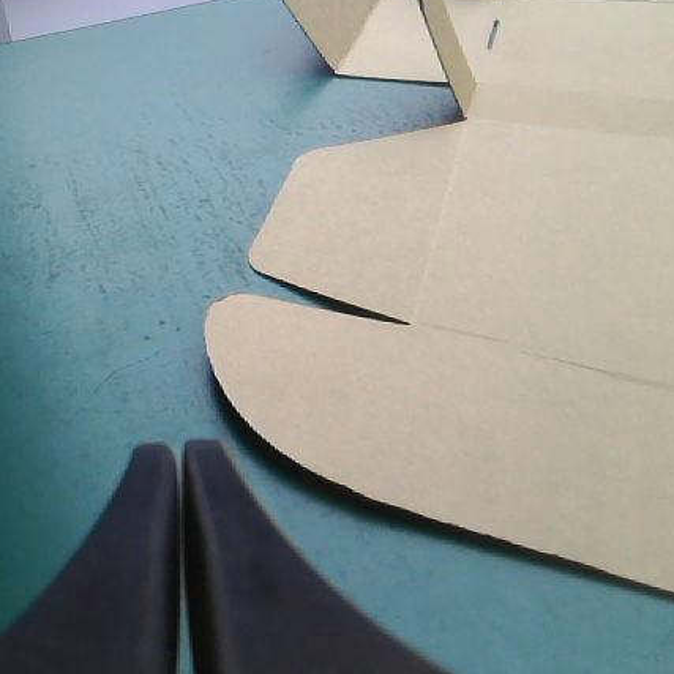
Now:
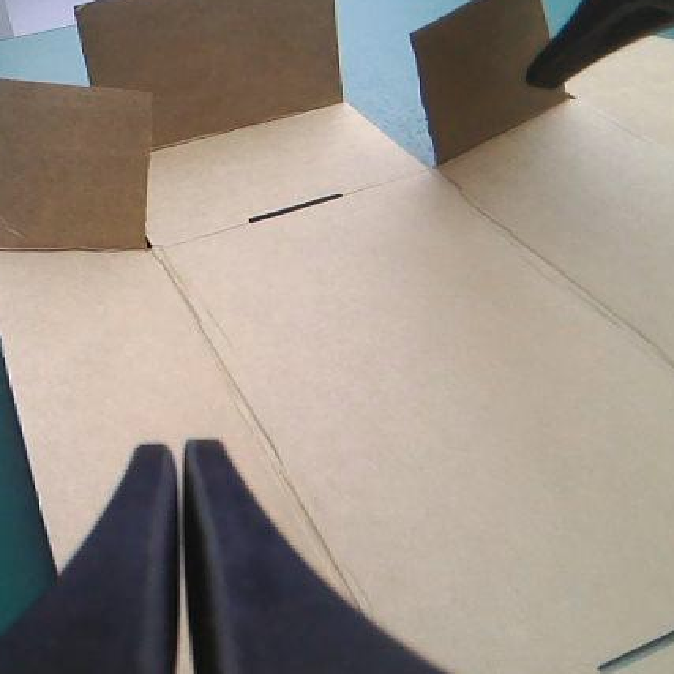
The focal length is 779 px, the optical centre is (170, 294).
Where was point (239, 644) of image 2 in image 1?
on the gripper
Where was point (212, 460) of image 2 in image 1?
on the gripper
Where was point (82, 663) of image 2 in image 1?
on the gripper
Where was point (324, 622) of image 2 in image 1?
on the gripper
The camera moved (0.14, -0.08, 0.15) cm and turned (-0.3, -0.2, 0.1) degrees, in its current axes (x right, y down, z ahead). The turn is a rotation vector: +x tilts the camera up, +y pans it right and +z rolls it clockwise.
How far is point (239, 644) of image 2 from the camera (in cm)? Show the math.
In image 1: it moves with the camera, so can't triangulate
Depth by eye ≈ 6.7 cm
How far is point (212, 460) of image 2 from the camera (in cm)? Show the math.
In image 1: it moves with the camera, so can't triangulate
Depth by eye ≈ 10.9 cm
